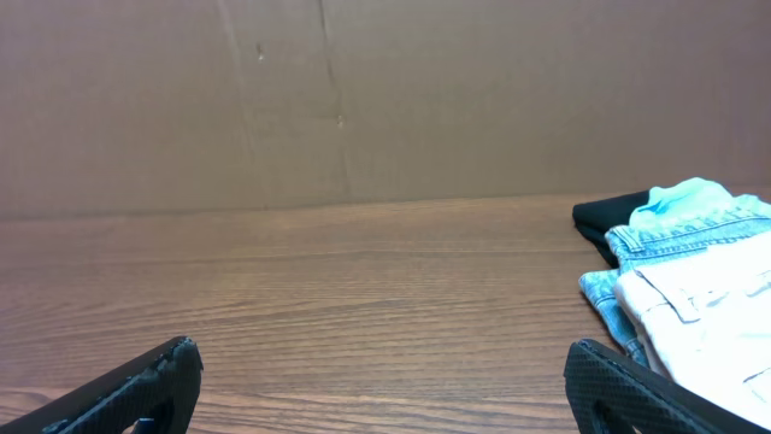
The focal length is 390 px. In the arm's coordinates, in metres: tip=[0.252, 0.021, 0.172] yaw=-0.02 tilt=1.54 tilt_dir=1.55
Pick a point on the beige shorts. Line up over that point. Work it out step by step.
Beige shorts: at (711, 300)
Where the gripper would land: below the image
Gap right in the image ≈ 0.242 m
Gap up in the image ≈ 0.172 m
Image right, in the arm's axes = (cos(yaw), sin(yaw)) = (cos(-0.02), sin(-0.02)) = (1.000, -0.020)
Image up, in the arm's axes = (-sin(yaw), cos(yaw)) = (0.020, 1.000)
Move = gap right × image right + gap up × image up = 0.242 × (1.000, -0.020) + 0.172 × (0.020, 1.000) = (0.245, 0.167) m
New position = tip + move = (0.252, 0.021) + (0.245, 0.167) = (0.497, 0.188) m
Length of the move = √(0.245² + 0.167²) = 0.297 m
Lined up before moving (within 0.02 m)? 0.297 ≥ 0.02, so no
